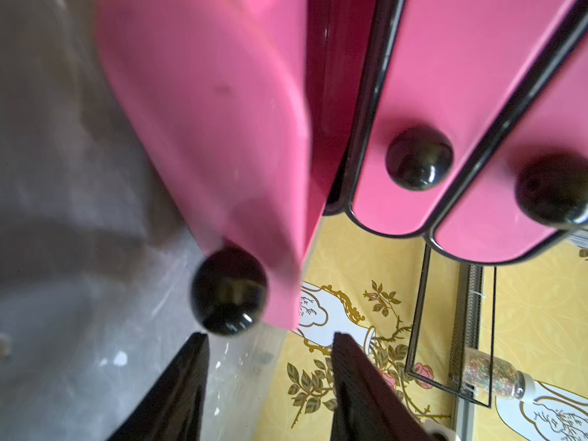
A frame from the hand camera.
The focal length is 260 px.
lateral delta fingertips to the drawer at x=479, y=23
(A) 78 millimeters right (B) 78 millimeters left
A
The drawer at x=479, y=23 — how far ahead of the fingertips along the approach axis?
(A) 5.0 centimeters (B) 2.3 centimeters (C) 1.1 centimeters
A
